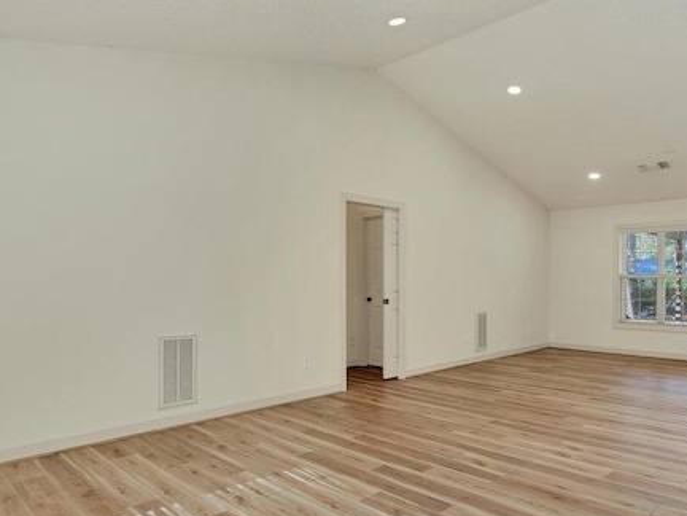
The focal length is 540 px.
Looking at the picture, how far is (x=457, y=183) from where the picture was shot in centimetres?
703

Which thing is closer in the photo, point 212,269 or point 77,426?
point 77,426

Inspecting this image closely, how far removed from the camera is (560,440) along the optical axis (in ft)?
12.6

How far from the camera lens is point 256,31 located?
4062 millimetres

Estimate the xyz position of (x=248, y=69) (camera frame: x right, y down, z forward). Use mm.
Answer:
(-827, -1666, 4949)

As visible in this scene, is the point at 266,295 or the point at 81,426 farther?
the point at 266,295

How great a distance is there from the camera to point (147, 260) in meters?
4.33

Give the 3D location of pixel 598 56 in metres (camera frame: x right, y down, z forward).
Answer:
(2.34, -1.84, 4.89)

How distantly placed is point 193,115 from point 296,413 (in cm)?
266

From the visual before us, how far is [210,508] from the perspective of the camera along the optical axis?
113 inches

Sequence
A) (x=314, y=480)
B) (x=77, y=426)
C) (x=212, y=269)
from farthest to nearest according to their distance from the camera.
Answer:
(x=212, y=269), (x=77, y=426), (x=314, y=480)

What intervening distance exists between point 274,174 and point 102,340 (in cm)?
204

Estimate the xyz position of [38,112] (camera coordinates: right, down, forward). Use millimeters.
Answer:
(-2054, -981, 3874)

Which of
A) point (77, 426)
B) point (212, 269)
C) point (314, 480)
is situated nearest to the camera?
point (314, 480)

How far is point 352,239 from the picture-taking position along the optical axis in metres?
7.29

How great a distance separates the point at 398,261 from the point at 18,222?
375 centimetres

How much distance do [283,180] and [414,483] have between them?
3.05 meters

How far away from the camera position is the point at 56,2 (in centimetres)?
322

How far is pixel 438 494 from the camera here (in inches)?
116

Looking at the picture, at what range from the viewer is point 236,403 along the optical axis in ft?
15.7

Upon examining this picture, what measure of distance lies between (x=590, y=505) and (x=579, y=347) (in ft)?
20.7

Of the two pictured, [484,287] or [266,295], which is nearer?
[266,295]

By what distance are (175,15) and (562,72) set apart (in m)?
3.61
